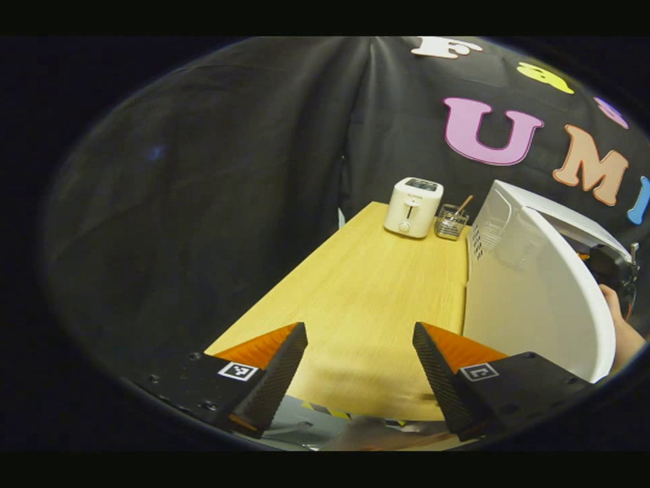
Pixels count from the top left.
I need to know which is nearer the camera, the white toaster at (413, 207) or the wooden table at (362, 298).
the wooden table
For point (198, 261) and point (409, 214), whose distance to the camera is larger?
point (409, 214)
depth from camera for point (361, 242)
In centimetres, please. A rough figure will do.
about 51 cm
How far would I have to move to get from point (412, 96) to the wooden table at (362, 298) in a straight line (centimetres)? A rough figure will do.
about 71 cm
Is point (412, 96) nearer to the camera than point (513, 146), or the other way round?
point (513, 146)
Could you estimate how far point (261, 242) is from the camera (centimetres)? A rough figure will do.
about 57 cm
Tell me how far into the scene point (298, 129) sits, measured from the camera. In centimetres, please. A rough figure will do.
about 49 cm
